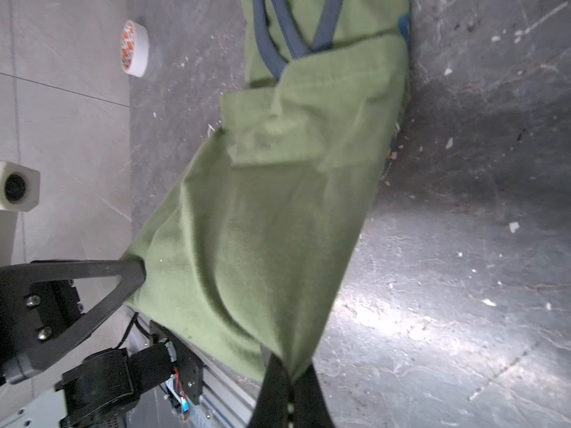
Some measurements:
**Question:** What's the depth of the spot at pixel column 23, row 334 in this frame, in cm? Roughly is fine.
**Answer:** 15 cm.

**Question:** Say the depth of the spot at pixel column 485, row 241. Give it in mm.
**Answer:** 150 mm.

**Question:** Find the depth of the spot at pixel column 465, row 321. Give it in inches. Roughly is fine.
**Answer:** 6 in.

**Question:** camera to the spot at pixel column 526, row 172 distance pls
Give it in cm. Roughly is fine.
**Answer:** 14 cm.

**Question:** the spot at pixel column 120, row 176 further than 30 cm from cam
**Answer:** Yes.

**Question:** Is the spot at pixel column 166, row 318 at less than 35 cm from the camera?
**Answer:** Yes.

